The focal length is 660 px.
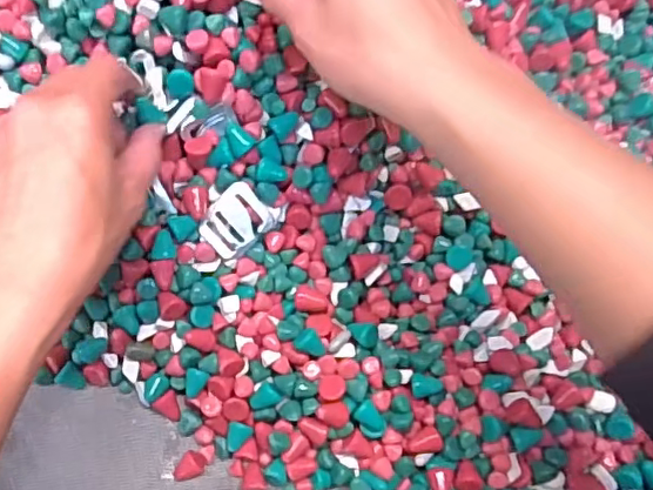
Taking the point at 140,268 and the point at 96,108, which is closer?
the point at 96,108

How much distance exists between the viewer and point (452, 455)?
35.7 centimetres

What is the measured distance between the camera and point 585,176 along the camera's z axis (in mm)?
248

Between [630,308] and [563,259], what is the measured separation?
27 millimetres

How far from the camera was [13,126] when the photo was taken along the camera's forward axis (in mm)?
250

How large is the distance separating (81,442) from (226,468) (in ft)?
0.270

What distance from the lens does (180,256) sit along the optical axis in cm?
34.6

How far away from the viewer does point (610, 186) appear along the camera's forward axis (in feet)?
0.806

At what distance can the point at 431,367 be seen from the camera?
14.22 inches

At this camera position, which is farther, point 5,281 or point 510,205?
point 510,205

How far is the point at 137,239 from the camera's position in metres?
0.338

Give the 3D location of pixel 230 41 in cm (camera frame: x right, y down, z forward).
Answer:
(-5.1, -10.1, 34.2)

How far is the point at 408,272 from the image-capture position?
0.396 meters

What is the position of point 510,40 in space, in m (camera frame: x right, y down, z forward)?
(0.103, -0.117, 0.427)

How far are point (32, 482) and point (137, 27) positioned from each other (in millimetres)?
244

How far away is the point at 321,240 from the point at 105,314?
0.126 meters

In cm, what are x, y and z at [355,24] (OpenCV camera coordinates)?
(0.9, -8.5, 27.5)

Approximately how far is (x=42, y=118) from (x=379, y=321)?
206mm

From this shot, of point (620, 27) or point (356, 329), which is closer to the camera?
point (356, 329)

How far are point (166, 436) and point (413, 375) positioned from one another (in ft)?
0.460

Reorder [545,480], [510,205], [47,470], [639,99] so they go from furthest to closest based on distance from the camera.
[639,99] → [545,480] → [47,470] → [510,205]

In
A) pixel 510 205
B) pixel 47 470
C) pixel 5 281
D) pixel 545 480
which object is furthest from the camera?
pixel 545 480

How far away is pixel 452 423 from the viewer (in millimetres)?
360
